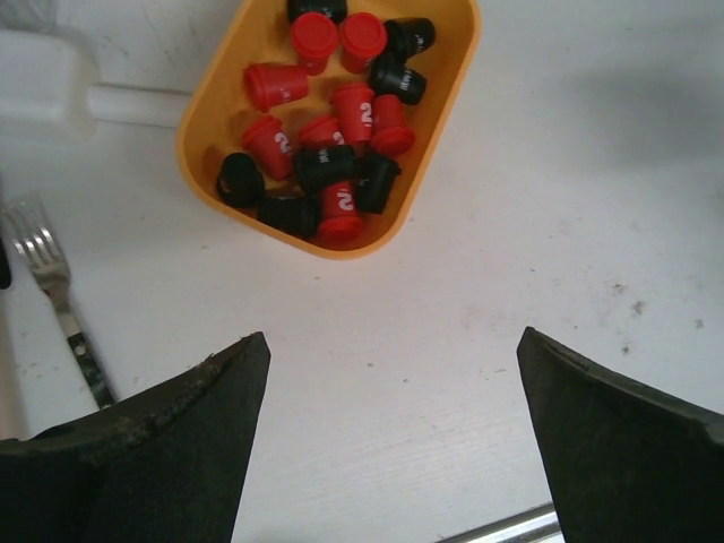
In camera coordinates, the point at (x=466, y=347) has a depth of 37.3 cm.
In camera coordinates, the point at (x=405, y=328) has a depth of 36.6 cm.
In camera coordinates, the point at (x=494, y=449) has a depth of 36.9 cm.
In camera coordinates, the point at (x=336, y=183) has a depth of 32.9 cm.
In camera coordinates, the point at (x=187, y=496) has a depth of 9.1 cm.
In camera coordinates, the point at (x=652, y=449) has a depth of 7.7 cm.
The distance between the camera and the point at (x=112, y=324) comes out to 32.8 cm.
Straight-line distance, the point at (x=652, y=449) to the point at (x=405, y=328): 29.0 cm.
